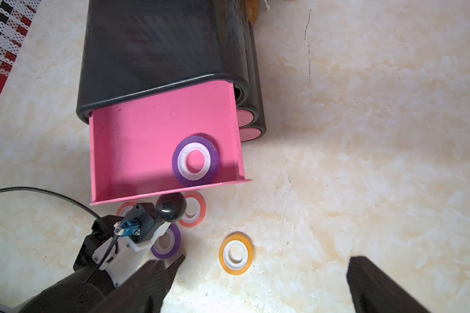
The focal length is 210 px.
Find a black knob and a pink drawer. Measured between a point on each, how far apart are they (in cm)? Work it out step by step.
Black knob: at (171, 204), depth ≈ 21.8 cm
Pink drawer: at (138, 130), depth ≈ 26.0 cm
Gap across the image ≈ 9.6 cm
Depth gap = 26.0 − 21.8 = 4.2 cm
Total distance = √(gap across the image² + depth gap²) = √(9.6² + 4.2²) = 10.5 cm
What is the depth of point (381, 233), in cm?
30.1
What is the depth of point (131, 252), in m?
0.238
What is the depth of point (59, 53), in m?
0.539
